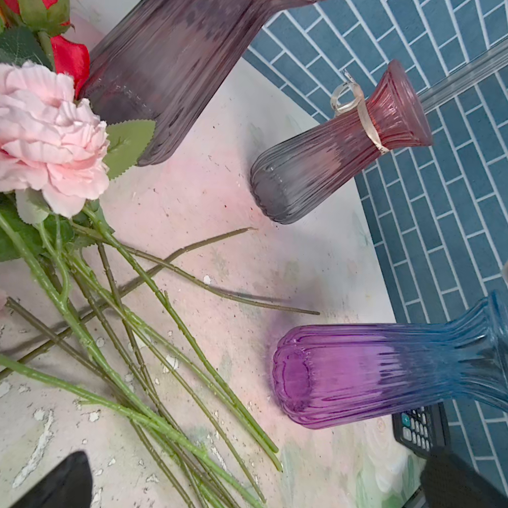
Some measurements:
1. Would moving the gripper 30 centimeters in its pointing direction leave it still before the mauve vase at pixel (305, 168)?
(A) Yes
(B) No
(A)
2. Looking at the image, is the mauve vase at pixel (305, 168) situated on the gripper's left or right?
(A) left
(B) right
(B)
